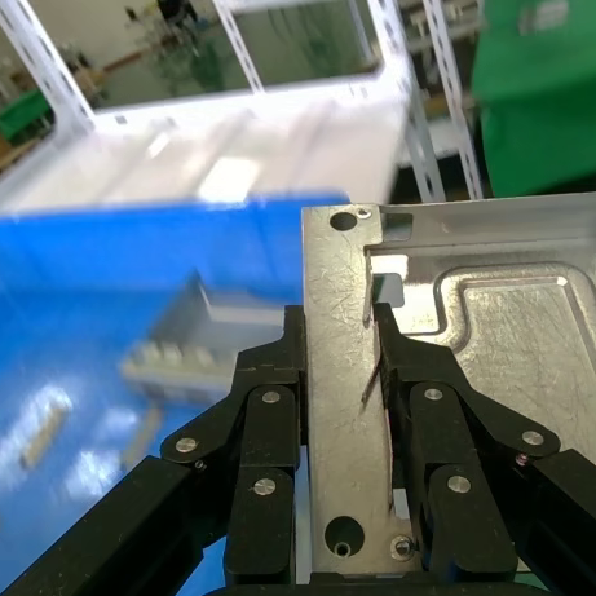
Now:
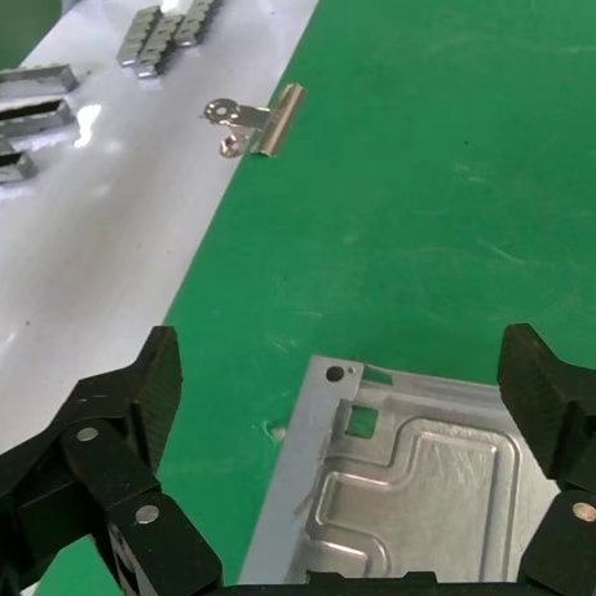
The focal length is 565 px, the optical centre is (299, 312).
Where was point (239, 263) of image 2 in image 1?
out of view
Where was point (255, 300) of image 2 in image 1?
out of view
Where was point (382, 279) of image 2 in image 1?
out of view
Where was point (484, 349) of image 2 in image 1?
out of view
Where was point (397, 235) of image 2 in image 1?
out of view
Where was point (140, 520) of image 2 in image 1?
on the gripper
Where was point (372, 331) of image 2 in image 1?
out of view
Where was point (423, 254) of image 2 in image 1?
out of view
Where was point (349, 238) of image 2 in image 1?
out of view
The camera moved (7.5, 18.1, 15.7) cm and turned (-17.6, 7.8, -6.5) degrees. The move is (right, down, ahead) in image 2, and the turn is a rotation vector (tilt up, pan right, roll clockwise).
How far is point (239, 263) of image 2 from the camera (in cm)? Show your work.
Same point in image 1: out of view, so can't triangulate
Estimated depth ≈ 31.2 cm
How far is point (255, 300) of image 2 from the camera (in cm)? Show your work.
Same point in image 1: out of view, so can't triangulate
Estimated depth ≈ 29.5 cm
